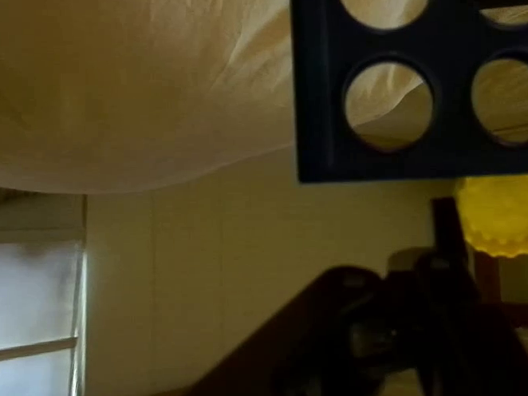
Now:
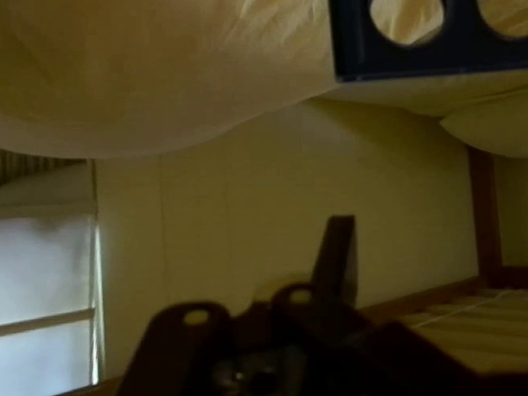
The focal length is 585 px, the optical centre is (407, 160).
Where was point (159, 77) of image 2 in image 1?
[140, 121]
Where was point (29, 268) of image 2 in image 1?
[12, 296]
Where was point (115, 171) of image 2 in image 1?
[107, 197]
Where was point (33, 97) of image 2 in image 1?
[5, 138]
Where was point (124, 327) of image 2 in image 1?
[106, 360]
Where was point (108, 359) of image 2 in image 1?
[89, 391]
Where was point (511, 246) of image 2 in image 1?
[511, 284]
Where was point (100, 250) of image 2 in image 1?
[86, 278]
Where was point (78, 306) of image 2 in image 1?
[61, 335]
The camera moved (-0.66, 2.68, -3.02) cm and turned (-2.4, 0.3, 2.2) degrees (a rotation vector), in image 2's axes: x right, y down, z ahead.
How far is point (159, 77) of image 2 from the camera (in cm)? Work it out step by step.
Match in image 1: (140, 121)
Lens distortion: small
Corrected for the turn = (140, 121) rotated by (2.4, -0.3, -2.2) degrees = (134, 107)
Disparity in y = 107 − 77 = 30 px
Pixels from centre = 107 − 160 = -53 px
Depth = (focal length × move down − pixels from centre × move ahead) ÷ disparity = (585 × 2.68 − (-53) × (-3.02)) ÷ 30 = (1567.8 − 160.06) ÷ 30 = 1407.74 ÷ 30 = 46.9 cm
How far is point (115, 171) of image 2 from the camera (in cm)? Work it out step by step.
Match in image 1: (107, 197)
Lens distortion: small
Corrected for the turn = (107, 197) rotated by (2.4, -0.3, -2.2) degrees = (105, 184)
Disparity in y = 184 − 171 = 13 px
Pixels from centre = 184 − 160 = 24 px
Depth = (focal length × move down − pixels from centre × move ahead) ÷ disparity = (585 × 2.68 − 24 × (-3.02)) ÷ 13 = (1567.8 − (-72.48)) ÷ 13 = 1640.28 ÷ 13 = 126.2 cm
